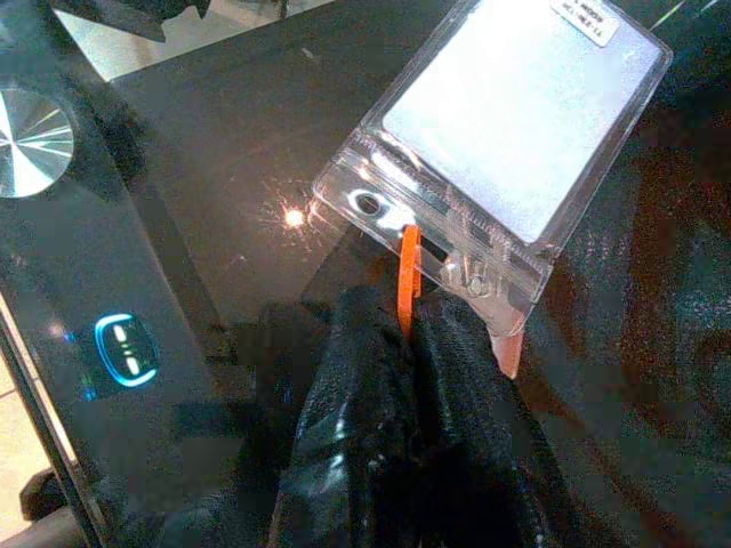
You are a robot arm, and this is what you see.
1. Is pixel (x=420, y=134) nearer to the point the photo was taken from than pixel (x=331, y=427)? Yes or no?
no
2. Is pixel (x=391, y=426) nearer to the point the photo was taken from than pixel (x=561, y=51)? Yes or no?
yes
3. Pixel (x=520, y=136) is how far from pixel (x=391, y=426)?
100 millimetres
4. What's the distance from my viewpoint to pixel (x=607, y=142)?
134 millimetres
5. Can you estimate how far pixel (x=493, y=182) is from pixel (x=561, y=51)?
48 millimetres
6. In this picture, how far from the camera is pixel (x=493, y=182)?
125 millimetres
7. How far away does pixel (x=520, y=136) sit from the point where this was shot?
129 millimetres
